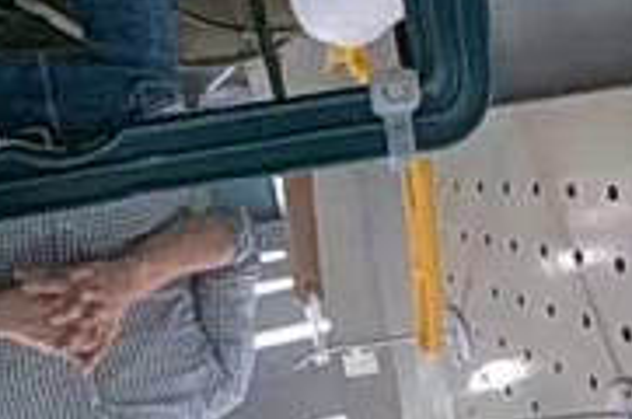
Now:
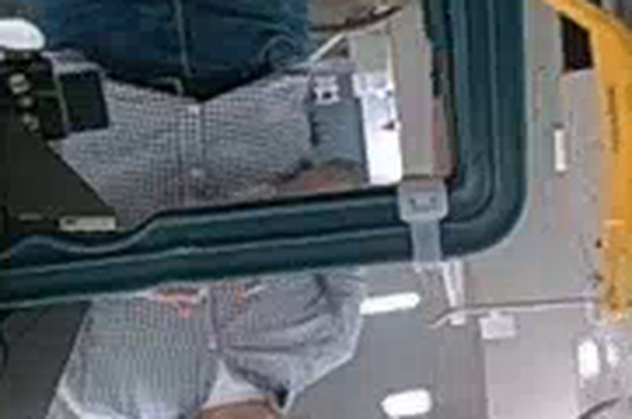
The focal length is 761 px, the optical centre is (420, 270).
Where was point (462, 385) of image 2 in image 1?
[378, 408]
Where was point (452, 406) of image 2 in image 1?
out of view
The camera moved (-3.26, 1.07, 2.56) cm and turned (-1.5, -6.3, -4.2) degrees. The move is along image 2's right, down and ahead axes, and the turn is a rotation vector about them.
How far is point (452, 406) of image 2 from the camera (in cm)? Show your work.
Same point in image 1: out of view, so can't triangulate
Depth ≈ 291.9 cm
